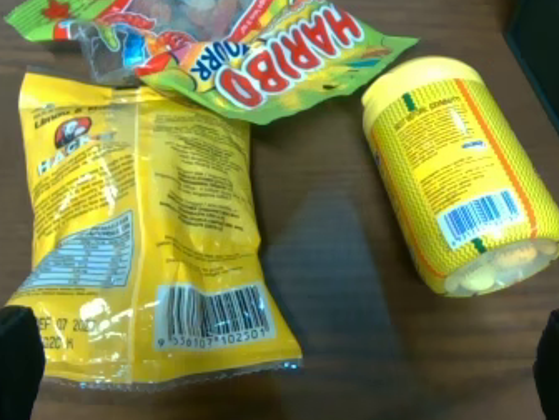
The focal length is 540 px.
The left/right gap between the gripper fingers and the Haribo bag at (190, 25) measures fifty-two millimetres to the left.
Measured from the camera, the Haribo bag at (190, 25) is two hundred ninety-six millimetres away.
